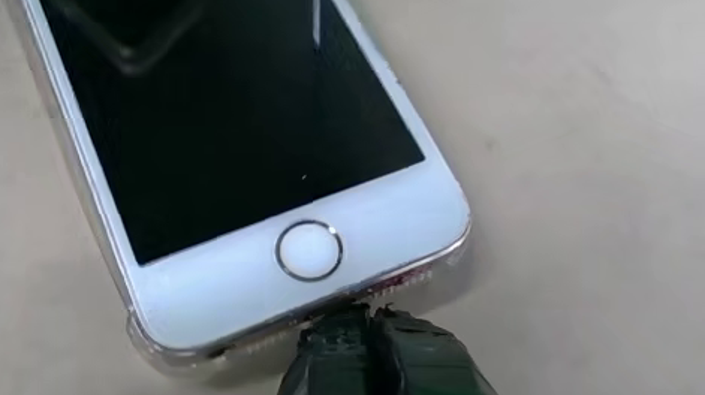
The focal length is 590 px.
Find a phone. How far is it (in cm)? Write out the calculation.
Pixel: (264, 180)
Endpoints: (67, 157), (370, 40)
Apparent span = √((370 − 67)² + (157 − 40)²) = 325 px
Real span ≈ 6.0 cm
Distance = focal length × real span ÷ apparent span = 590 × 6.0 ÷ 325 = 10.9 cm
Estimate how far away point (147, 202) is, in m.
0.097
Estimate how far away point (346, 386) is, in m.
0.069
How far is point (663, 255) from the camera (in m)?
0.112
